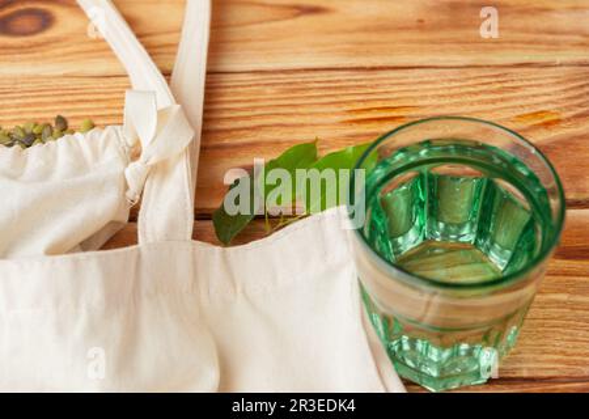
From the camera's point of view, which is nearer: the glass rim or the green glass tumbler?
glass rim
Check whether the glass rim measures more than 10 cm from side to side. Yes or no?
no
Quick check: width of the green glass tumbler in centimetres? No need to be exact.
8
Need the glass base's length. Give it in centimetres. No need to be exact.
5
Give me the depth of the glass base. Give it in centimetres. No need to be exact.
61
